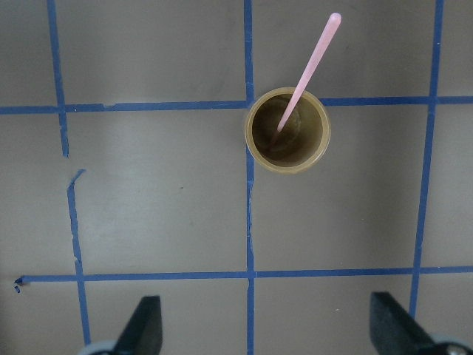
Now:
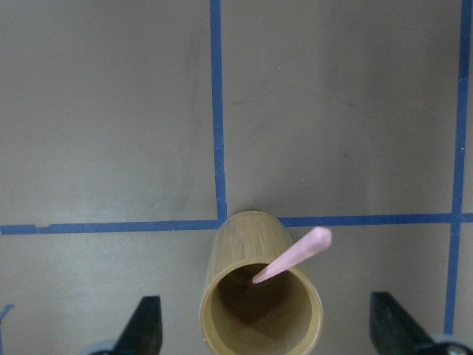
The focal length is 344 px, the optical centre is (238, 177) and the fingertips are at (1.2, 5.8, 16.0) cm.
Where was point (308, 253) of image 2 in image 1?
[324, 45]
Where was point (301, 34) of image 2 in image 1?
out of view
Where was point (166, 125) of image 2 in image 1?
[207, 22]
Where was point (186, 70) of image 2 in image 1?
out of view
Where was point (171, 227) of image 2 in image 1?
[210, 106]
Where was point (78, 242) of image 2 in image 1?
[137, 118]
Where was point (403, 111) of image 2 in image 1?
[393, 12]
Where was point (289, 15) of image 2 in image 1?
out of view
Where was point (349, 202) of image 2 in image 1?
[350, 86]
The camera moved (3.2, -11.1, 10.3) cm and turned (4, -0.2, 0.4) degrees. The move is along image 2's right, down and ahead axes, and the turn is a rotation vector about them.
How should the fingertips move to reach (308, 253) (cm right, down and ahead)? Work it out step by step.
Match in image 1: (324, 45)
Lens distortion: small
With the camera's turn undone = (324, 45) rotated by (-4, 0.2, -0.4) degrees = (322, 71)
Parallax in y = 71 − 253 = -182 px
Pixels from centre = 71 − 177 = -106 px
Depth = (focal length × move down − pixels from centre × move ahead) / parallax = (344 × (-11.1) − (-106) × 10.3) / (-182) = (-3818.4 − (-1091.8)) / (-182) = -2726.6 / (-182) = 15.0 cm
Right of the camera = (x − centre x) × depth / focal length = (308 − 238) × 15.0 / 344 = 3.1 cm
Down from the camera = (y − centre y) × depth / focal length = (253 − 177) × 15.0 / 344 = 3.3 cm
From the fingertips = (right, down, depth) − fingertips = (3.1, 3.3, 15.0) − (1.2, 5.8, 16.0) = (1.9, -2.5, -1.0) cm
Would the fingertips close on that exact spot? no
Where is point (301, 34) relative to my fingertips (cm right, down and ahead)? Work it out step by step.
Match in image 1: out of view, so can't triangulate
Depth ≈ 32.0 cm
Right of the camera = (x − centre x) × depth / focal length = (301 − 238) × 32.0 / 344 = 5.9 cm
Down from the camera = (y − centre y) × depth / focal length = (34 − 177) × 32.0 / 344 = -13.3 cm
From the fingertips = (right, down, depth) − fingertips = (5.9, -13.3, 32.0) − (1.2, 5.8, 16.0) = (4.7, -19.1, 16.0) cm
Would the fingertips close on that exact spot? no
